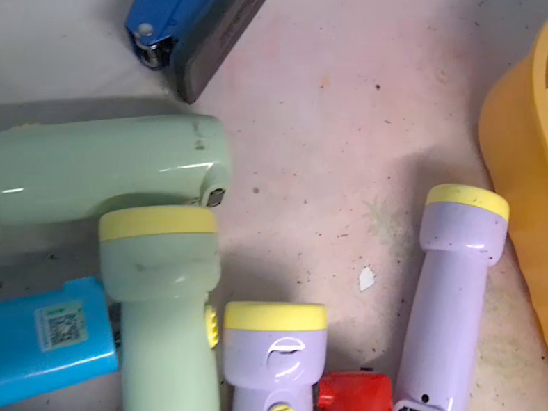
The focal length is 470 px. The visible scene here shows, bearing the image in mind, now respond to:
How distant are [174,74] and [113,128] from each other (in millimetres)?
38

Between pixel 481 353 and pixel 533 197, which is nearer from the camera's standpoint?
pixel 533 197

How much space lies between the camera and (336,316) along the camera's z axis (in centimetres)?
24.4

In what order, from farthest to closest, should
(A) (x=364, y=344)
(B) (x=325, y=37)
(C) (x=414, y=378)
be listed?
1. (B) (x=325, y=37)
2. (A) (x=364, y=344)
3. (C) (x=414, y=378)

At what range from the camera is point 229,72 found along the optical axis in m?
0.253

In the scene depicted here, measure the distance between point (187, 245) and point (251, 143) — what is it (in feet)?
0.251

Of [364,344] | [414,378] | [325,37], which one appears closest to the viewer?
[414,378]

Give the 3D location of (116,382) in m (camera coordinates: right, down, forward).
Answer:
(-0.065, 0.072, 0.218)

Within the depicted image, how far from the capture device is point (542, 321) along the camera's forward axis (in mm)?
255

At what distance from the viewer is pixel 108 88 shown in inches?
9.41

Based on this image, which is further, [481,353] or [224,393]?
[481,353]

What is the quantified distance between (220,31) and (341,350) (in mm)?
157

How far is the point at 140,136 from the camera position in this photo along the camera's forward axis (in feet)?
0.665

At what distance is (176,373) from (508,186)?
19.5 cm

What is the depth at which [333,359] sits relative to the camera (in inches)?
9.43

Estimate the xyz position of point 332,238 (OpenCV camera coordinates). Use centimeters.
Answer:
(3.3, 1.7, 25.0)

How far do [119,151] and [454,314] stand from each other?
0.542 feet

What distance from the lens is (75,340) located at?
190 millimetres

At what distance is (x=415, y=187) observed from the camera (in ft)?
0.870

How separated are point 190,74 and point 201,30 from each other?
18 millimetres

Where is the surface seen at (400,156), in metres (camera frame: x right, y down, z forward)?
(0.075, -0.026, 0.266)

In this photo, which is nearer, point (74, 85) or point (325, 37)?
point (74, 85)

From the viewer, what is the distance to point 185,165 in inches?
8.09
